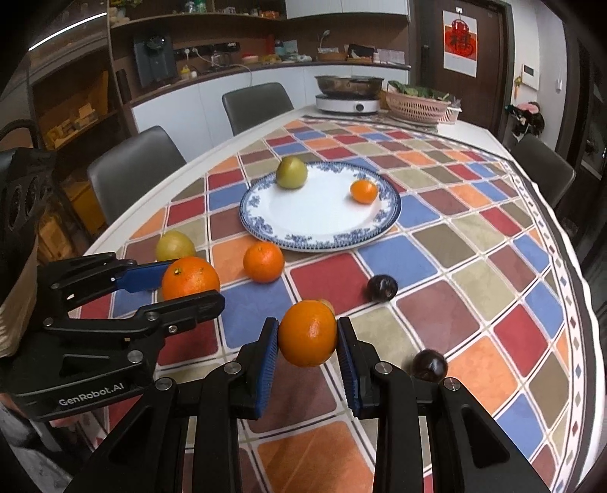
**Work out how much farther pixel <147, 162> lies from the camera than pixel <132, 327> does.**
~585 mm

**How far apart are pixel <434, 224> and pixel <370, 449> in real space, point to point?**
~264 mm

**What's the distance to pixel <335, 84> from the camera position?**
~632 mm

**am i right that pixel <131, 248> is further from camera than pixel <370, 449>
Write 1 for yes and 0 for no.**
1

